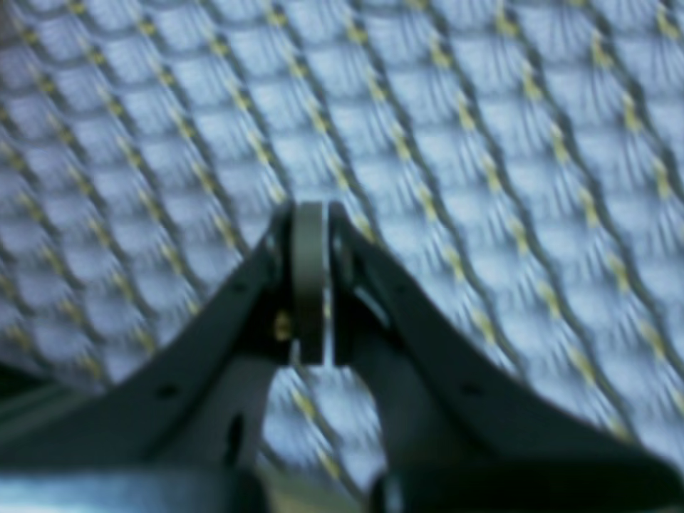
The depth of the spot at (x=85, y=283) is 17.6 centimetres.
Looking at the spot at (x=4, y=98) and the spot at (x=609, y=364), the one further back is the spot at (x=4, y=98).
The camera is separated from the spot at (x=231, y=257) by 16.9 centimetres.
